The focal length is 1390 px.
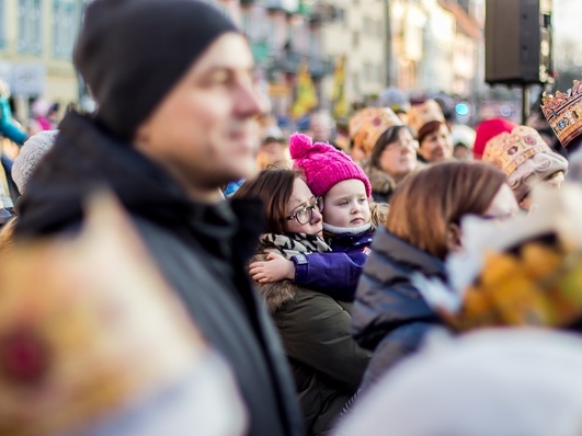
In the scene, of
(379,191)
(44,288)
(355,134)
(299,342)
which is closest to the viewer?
(44,288)

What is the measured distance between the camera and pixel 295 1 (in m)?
78.7

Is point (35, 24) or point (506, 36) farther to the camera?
point (35, 24)

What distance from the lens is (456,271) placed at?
7.88 ft

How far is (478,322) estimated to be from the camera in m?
2.28

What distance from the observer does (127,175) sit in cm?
251

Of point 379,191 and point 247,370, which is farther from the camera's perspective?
point 379,191

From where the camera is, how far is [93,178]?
2544mm

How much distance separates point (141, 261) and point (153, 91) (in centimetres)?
75

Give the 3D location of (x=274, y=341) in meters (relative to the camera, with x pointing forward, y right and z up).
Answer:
(2.80, -0.03, -0.25)

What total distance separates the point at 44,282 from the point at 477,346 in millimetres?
594

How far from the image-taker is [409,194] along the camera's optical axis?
10.5 feet

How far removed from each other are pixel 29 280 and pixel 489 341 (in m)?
0.64

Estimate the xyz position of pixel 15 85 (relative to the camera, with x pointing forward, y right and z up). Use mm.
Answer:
(22633, -4433, 2130)

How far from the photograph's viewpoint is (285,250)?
5578 mm

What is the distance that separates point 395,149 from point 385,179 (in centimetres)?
30

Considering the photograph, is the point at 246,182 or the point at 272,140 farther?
the point at 272,140

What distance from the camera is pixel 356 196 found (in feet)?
20.2

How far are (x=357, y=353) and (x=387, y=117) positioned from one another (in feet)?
16.2

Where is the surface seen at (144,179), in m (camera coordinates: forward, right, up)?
(2.50, -0.26, 0.07)

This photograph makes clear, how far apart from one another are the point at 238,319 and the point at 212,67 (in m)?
0.47

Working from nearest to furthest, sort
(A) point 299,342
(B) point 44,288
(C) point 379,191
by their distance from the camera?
(B) point 44,288
(A) point 299,342
(C) point 379,191

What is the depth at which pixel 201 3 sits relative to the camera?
2.75m
